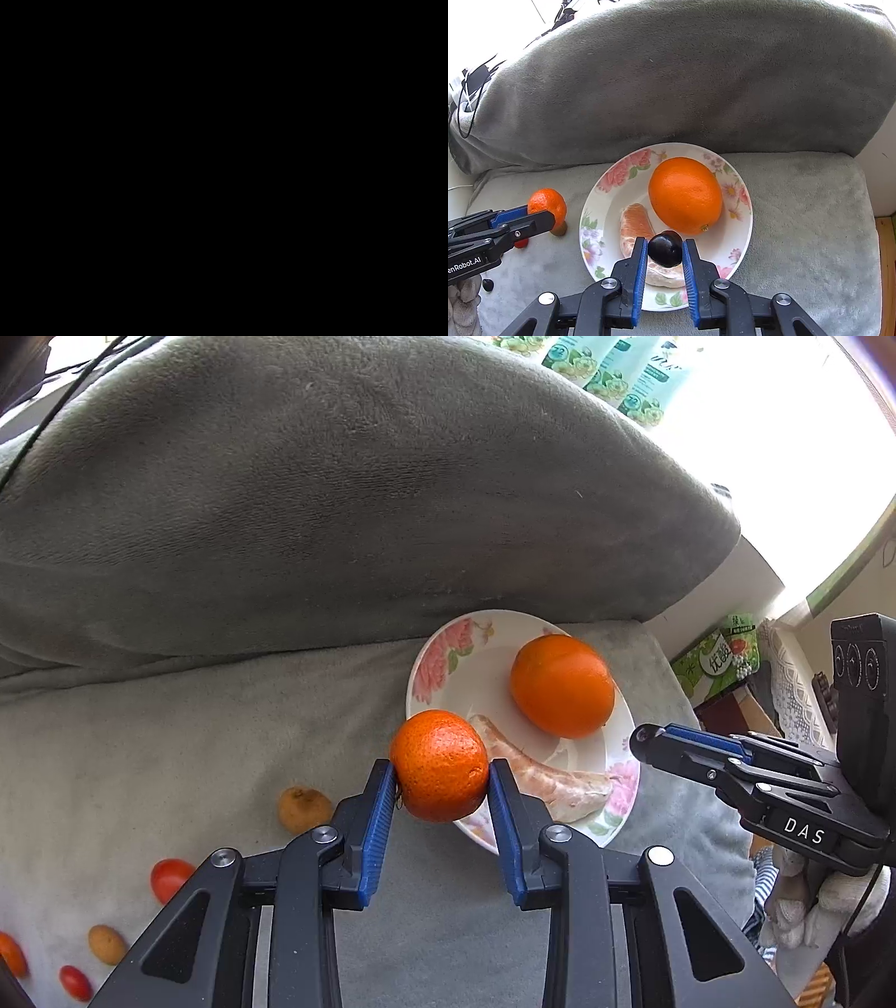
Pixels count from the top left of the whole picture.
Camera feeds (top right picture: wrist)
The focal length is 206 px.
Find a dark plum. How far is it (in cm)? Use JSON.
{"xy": [665, 249], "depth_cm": 12.2}
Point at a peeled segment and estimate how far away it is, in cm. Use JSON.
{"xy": [635, 225], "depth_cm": 21.0}
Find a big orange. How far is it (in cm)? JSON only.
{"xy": [685, 195], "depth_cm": 16.9}
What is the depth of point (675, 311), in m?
0.176
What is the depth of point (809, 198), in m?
0.189
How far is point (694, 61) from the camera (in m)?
0.146
